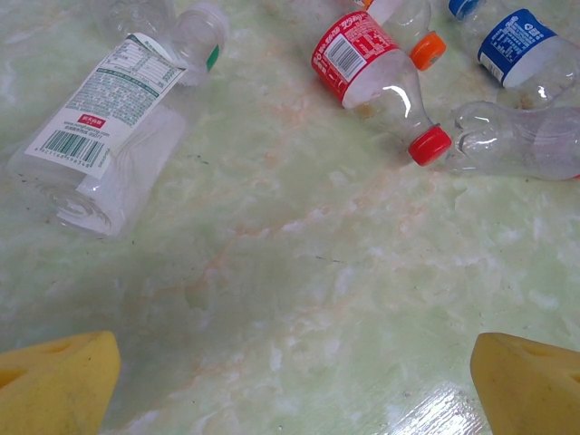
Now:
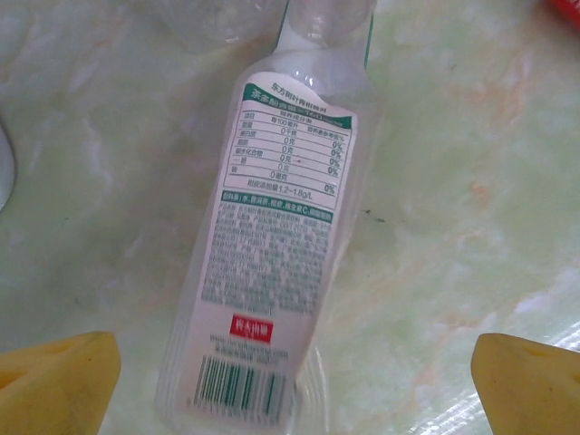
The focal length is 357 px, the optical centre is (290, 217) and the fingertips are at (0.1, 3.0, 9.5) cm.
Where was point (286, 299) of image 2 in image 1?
[117, 114]
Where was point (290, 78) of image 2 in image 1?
[156, 43]
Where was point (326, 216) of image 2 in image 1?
[154, 93]
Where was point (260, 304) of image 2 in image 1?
[101, 112]
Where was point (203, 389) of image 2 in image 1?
[48, 144]
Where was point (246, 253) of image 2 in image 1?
[101, 91]
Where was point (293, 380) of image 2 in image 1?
[108, 148]
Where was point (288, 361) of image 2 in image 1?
[108, 138]
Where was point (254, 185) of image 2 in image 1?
[117, 68]
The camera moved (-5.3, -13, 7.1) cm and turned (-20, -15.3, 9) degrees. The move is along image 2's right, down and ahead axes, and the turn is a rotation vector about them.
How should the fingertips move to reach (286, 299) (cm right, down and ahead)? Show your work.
In image 1: (117, 114)
Lens distortion: small
Without the rotation = (117, 114) rotated by (20, 15.3, -9) degrees = (182, 2)
Shift in y = 2 − 299 = -297 px
Pixels from centre = 2 − 217 = -215 px
Depth = (focal length × move down − pixels from centre × move ahead) / shift = (357 × (-13) − (-215) × 7.1) / (-297) = (-4641 − (-1526.5)) / (-297) = -3114.5 / (-297) = 10.5 cm
Right of the camera = (x − centre x) × depth / focal length = (286 − 290) × 10.5 / 357 = -0.1 cm
Down from the camera = (y − centre y) × depth / focal length = (299 − 217) × 10.5 / 357 = 2.4 cm
Offset = (right, down, depth) − fingertips = (-0.1, 2.4, 10.5) − (0.1, 3.0, 9.5) = (-0.2, -0.6, 1.0) cm
Is that point where the fingertips would close? maybe
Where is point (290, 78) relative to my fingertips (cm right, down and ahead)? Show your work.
In image 1: (156, 43)
Lens distortion: small
Without the rotation = (156, 43) rotated by (20, 15.3, -9) degrees = (197, -103)
Shift in y = -103 − 78 = -181 px
Pixels from centre = -103 − 217 = -320 px
Depth = (focal length × move down − pixels from centre × move ahead) / shift = (357 × (-13) − (-320) × 7.1) / (-181) = (-4641 − (-2272)) / (-181) = -2369 / (-181) = 13.1 cm
Right of the camera = (x − centre x) × depth / focal length = (290 − 290) × 13.1 / 357 = 0.0 cm
Down from the camera = (y − centre y) × depth / focal length = (78 − 217) × 13.1 / 357 = -5.1 cm
Offset = (right, down, depth) − fingertips = (0.0, -5.1, 13.1) − (0.1, 3.0, 9.5) = (-0.1, -8.1, 3.6) cm
Is that point where the fingertips would close? no
